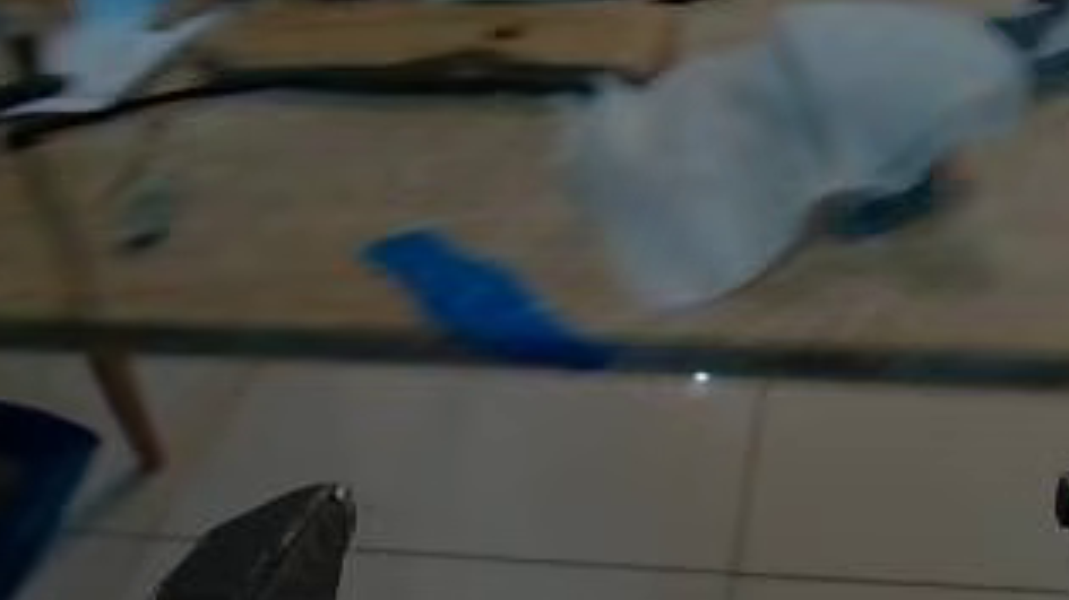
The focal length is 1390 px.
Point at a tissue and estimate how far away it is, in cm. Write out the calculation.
Location: (795, 127)
Endpoints: (597, 230), (980, 17)
Size in pixels = √((980 − 597)² + (230 − 17)²) = 438 px
True size ≈ 9.9 cm
Depth = focal length × true size / size in pixels = 1390 × 9.9 / 438 = 31.4 cm
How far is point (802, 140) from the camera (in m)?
0.305
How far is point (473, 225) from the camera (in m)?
0.320
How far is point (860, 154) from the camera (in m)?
0.301
